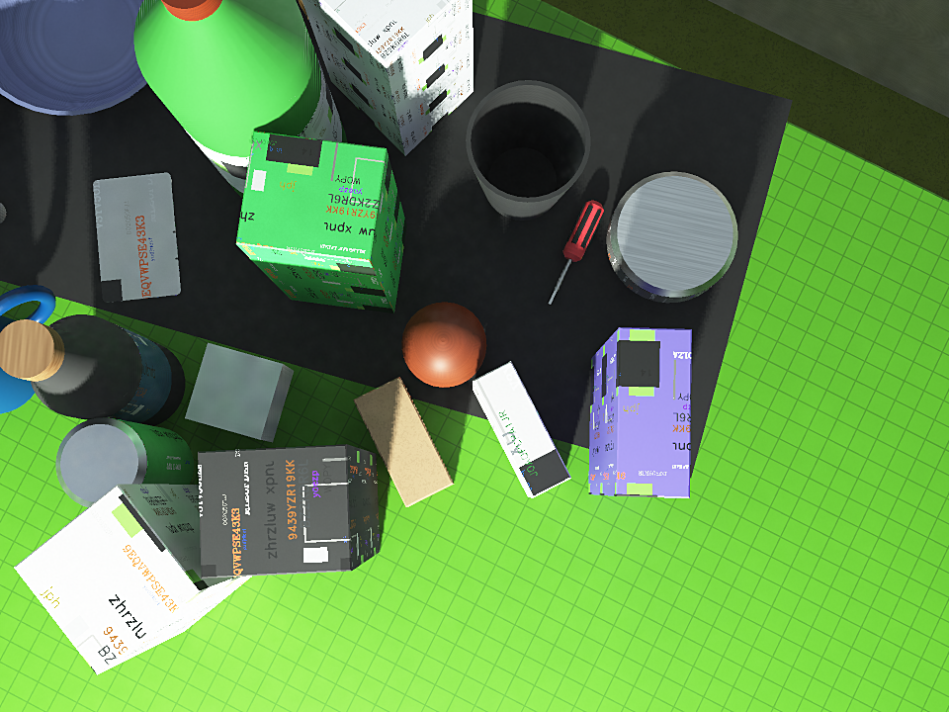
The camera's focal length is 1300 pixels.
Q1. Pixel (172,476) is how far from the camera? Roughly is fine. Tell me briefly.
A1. The camera sees pixel (172,476) at a depth of 820 millimetres.

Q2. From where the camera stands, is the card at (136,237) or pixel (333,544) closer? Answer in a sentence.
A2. Comparing the card at (136,237) with pixel (333,544), the nearer to the camera is pixel (333,544).

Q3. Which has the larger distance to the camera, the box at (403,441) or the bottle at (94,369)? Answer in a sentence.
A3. Given the box at (403,441) and the bottle at (94,369), the farther one from the lens is the box.

